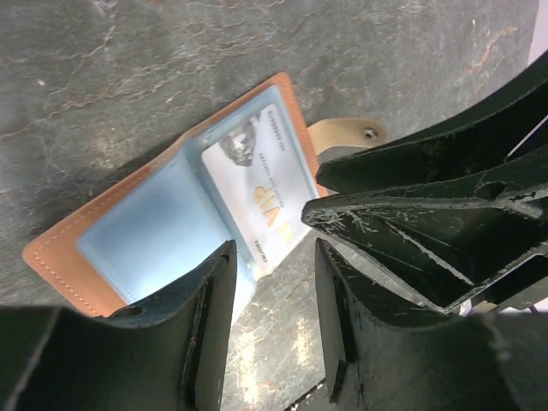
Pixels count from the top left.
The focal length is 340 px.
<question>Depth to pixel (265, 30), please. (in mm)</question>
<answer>185 mm</answer>
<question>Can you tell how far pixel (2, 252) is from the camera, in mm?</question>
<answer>128 mm</answer>
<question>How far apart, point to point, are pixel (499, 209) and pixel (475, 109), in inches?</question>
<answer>2.1 in</answer>
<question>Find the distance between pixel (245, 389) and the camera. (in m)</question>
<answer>0.239 m</answer>
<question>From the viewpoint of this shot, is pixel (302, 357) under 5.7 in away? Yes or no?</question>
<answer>no</answer>
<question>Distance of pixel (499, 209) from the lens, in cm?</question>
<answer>12.7 cm</answer>
